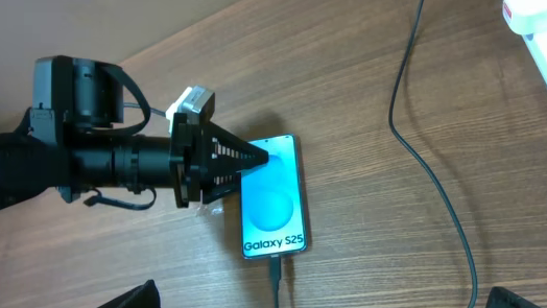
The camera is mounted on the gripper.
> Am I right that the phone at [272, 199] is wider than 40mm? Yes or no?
yes
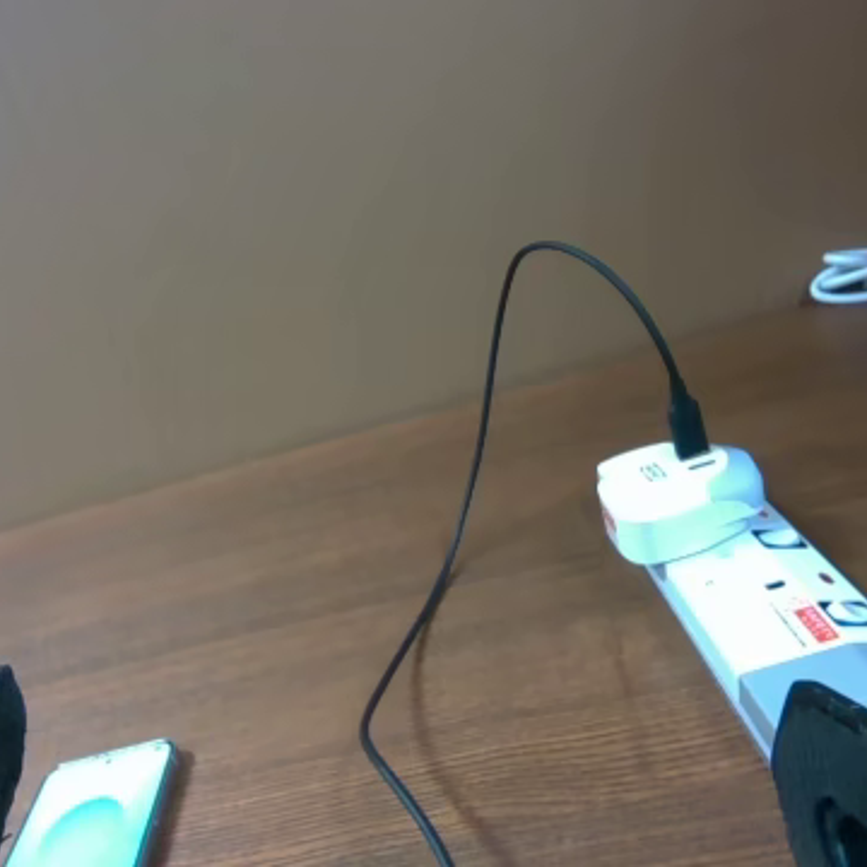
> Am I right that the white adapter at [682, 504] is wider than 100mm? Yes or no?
no
